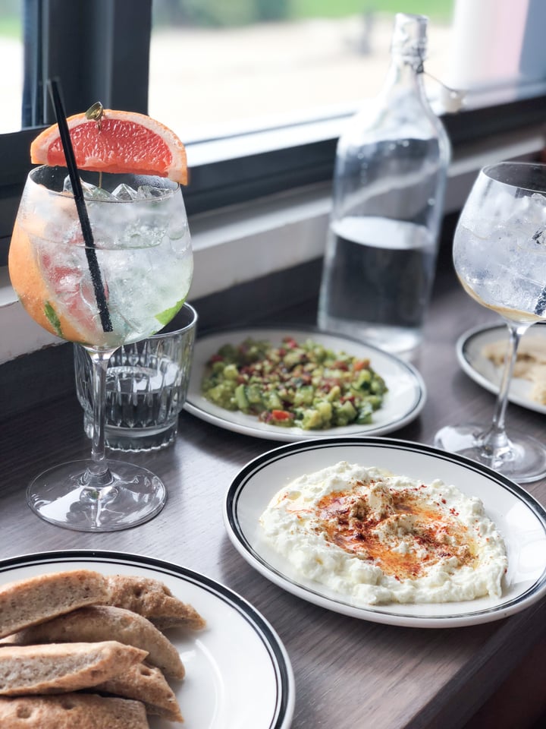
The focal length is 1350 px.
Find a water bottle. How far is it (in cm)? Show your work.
Position in the image: (386, 206)
Opposite edges: (370, 341), (411, 15)
Apparent span = sqrt((411 - 370)^2 + (341 - 15)^2) = 329 px
Actual span ≈ 28.7 cm
Distance = focal length * actual span / apparent span = 1350 * 28.7 / 329 = 117.8 cm
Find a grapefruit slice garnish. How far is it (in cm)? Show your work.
Position in the image: (115, 145)
Opposite edges: (35, 139), (185, 151)
Apparent span = sqrt((185 - 35)^2 + (151 - 139)^2) = 150 px
Actual span ≈ 8.9 cm
Distance = focal length * actual span / apparent span = 1350 * 8.9 / 150 = 80.1 cm
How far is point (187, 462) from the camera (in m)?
0.918
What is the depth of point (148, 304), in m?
0.792
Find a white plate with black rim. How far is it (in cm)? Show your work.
Position in the image: (380, 361)
Opposite edges: (191, 380), (425, 393)
Apparent span = sqrt((425 - 191)^2 + (393 - 380)^2) = 234 px
Actual span ≈ 17.9 cm
Distance = focal length * actual span / apparent span = 1350 * 17.9 / 234 = 103.3 cm
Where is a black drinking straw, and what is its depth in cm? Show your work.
Position in the image: (80, 206)
Opposite edges: (52, 80), (109, 331)
Apparent span = sqrt((109 - 52)^2 + (331 - 80)^2) = 257 px
Actual span ≈ 14.2 cm
Distance = focal length * actual span / apparent span = 1350 * 14.2 / 257 = 74.6 cm
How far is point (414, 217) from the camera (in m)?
1.200
